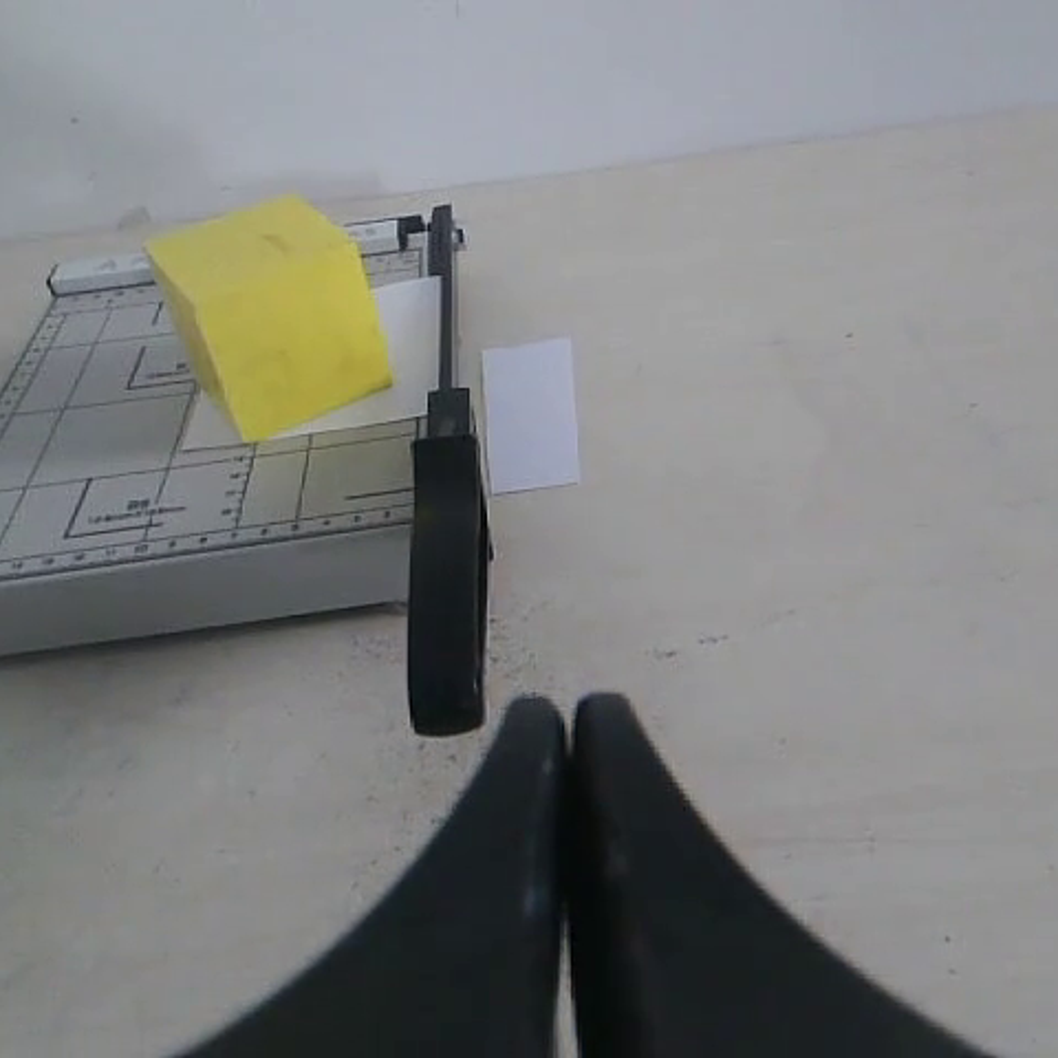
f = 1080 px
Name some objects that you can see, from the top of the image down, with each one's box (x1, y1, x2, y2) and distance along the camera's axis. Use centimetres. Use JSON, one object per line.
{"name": "yellow cube", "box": [145, 196, 392, 441], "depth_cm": 37.5}
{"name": "white paper card", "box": [181, 278, 441, 450], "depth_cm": 46.1}
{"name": "white paper card", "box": [483, 339, 580, 494], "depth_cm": 47.0}

